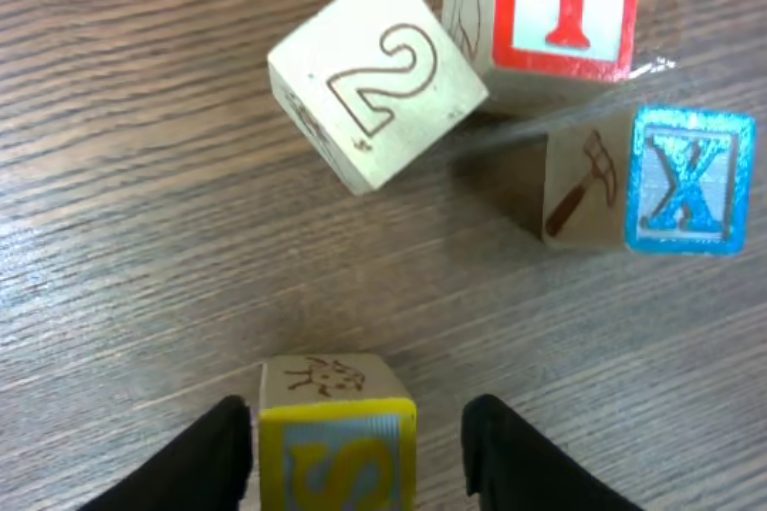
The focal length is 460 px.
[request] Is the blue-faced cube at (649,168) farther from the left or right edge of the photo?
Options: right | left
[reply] left
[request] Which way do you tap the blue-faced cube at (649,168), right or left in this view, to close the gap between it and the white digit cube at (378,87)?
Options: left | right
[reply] left
